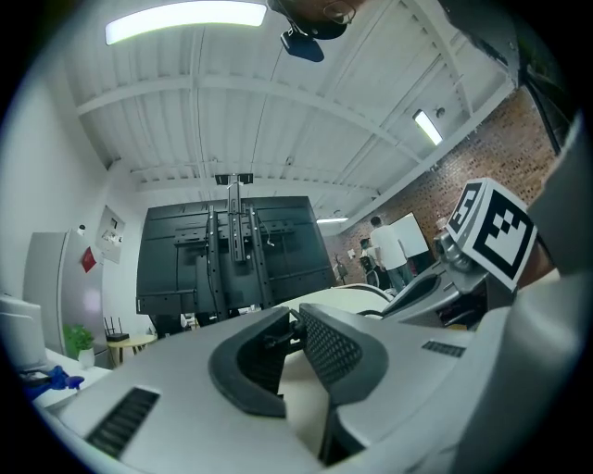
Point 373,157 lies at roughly 2.68 metres from the camera.
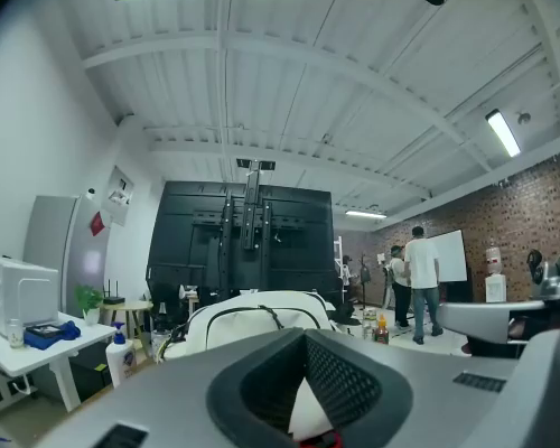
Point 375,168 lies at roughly 2.98 metres from the camera.
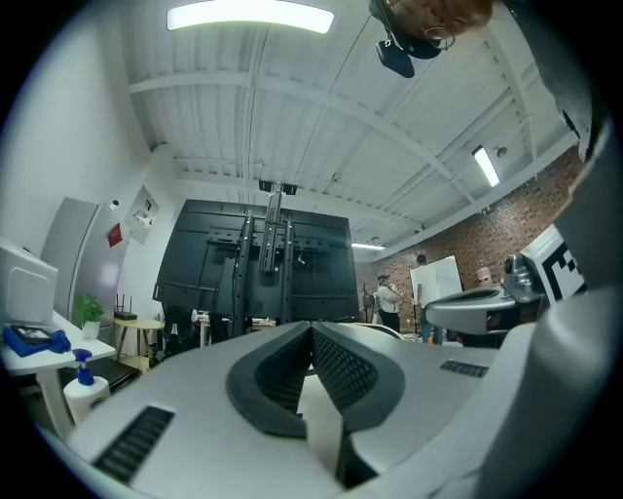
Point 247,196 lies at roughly 2.72 metres from the camera.
